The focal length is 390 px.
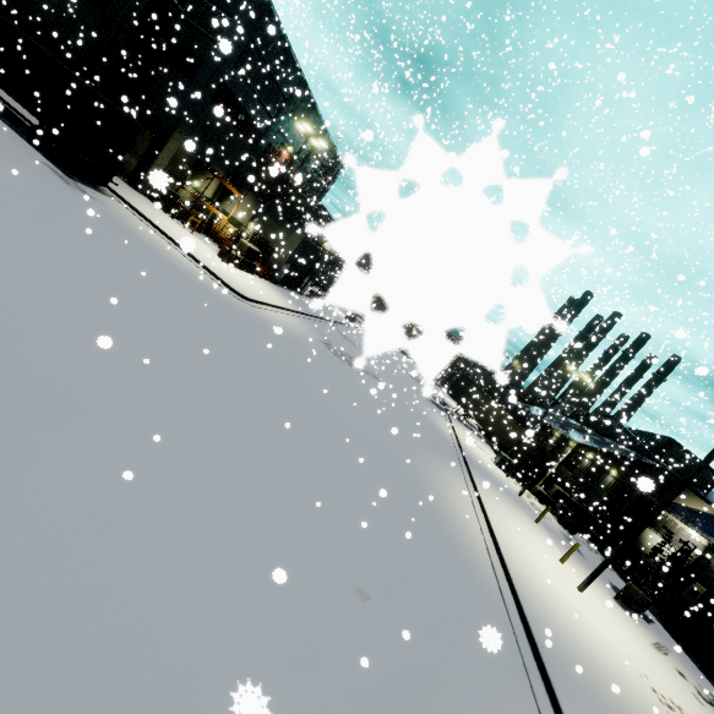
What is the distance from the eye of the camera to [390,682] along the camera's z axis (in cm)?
567

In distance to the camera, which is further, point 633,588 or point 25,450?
point 633,588

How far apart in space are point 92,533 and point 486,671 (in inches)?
293

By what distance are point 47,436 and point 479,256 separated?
6710mm

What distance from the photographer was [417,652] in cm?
662

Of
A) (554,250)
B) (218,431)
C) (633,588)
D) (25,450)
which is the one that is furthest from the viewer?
(633,588)

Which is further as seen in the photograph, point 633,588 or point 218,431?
point 633,588

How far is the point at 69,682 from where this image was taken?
3.32 metres

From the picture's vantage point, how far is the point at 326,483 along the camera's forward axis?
31.6ft

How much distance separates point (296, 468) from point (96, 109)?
1942 centimetres

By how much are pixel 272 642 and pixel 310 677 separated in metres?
0.63

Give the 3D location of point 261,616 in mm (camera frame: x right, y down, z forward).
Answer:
(-1259, 3420, 5158)

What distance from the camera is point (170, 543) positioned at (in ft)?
17.0

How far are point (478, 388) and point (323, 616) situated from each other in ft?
120

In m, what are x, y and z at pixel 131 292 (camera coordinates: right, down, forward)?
(-6.68, -1.93, 11.61)

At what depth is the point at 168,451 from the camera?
6684mm

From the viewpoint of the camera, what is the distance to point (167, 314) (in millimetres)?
12024

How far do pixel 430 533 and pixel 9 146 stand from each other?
71.6 ft

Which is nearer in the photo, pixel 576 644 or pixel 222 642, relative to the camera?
pixel 222 642

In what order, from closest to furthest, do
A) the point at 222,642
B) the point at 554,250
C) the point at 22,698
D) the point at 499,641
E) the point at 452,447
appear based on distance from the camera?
the point at 554,250, the point at 499,641, the point at 22,698, the point at 222,642, the point at 452,447

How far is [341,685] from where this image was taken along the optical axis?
5.08 meters

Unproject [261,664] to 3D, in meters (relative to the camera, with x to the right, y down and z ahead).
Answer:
(-1.12, 3.61, 4.60)

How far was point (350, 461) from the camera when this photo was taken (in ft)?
39.1
